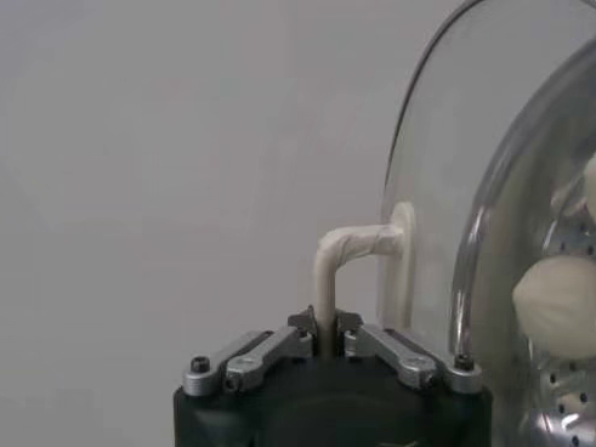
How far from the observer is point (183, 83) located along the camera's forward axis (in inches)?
20.13

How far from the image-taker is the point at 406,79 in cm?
52.2

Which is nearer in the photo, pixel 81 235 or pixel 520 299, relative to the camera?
pixel 520 299

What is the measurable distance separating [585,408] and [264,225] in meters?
0.369

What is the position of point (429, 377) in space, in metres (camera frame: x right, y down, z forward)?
(0.051, 0.060, 0.154)

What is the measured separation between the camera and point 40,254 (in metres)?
0.506

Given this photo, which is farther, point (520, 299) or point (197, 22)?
point (197, 22)

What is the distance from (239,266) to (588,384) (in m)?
0.374

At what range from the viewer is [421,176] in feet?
1.711

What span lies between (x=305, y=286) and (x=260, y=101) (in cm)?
24.6

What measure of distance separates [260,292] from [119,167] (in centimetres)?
24.1

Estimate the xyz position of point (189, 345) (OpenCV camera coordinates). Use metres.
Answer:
(-0.141, 0.159, 0.518)

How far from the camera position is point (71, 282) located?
50.9 centimetres

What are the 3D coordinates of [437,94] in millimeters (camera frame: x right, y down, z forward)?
(180, -166, 513)

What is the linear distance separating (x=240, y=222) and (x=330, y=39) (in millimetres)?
264

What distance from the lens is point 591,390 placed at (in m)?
0.274

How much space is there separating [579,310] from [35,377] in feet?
1.954

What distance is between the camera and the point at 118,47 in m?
0.507

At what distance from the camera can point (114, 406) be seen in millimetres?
515

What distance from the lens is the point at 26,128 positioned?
503mm
